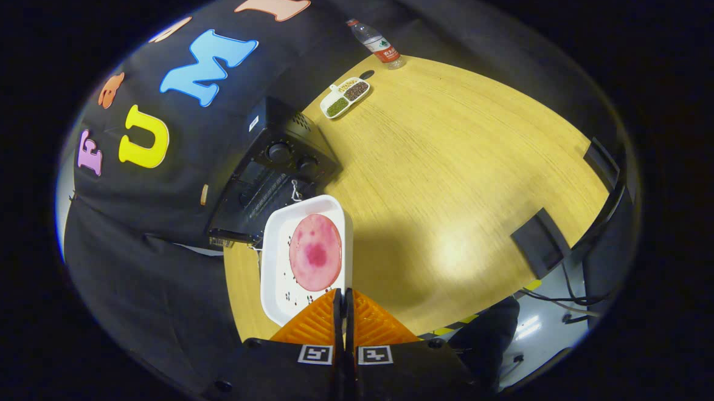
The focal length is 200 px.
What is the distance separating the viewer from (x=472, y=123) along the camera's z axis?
0.243 metres

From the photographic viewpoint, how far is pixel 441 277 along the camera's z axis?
0.198 metres

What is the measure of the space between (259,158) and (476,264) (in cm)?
34.2

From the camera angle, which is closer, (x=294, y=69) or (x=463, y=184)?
(x=463, y=184)

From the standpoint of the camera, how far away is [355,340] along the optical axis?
72 mm

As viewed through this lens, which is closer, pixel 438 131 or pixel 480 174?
pixel 480 174

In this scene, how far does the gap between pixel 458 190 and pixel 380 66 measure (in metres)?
0.555

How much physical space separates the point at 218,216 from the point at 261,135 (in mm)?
221

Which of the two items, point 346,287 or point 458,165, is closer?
point 346,287

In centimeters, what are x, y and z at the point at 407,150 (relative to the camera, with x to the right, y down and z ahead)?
(8.4, -9.5, 31.1)

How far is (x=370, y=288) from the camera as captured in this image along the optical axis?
0.252 meters

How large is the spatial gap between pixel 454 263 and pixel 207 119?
0.842 meters

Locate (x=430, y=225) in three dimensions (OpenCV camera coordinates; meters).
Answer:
(0.095, 0.036, 0.236)

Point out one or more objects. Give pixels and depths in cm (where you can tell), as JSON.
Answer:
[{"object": "small white divided dish", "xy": [346, 96], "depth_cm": 46.9}, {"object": "white tray", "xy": [277, 262], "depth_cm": 22.1}, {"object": "clear plastic bottle", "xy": [376, 44]}, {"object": "toaster oven", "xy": [271, 171]}, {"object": "wooden table", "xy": [454, 189], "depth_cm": 23.3}]

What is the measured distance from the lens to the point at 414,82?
1.200 ft

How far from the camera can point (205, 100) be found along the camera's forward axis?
1.437ft

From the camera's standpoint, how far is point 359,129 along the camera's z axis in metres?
0.418

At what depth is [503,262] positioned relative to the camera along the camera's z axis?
6.16 inches
